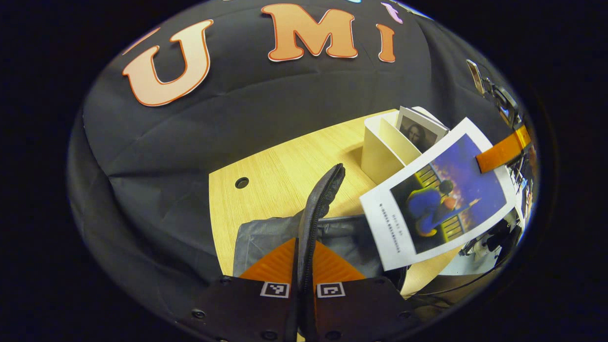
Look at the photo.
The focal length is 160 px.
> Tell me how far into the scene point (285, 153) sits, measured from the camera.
65.6 cm
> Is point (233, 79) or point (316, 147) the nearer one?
point (233, 79)
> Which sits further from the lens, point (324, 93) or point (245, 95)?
point (324, 93)
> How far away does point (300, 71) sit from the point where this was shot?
46.7 cm
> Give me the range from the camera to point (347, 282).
6.4 cm
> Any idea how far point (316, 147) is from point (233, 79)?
44.8 cm
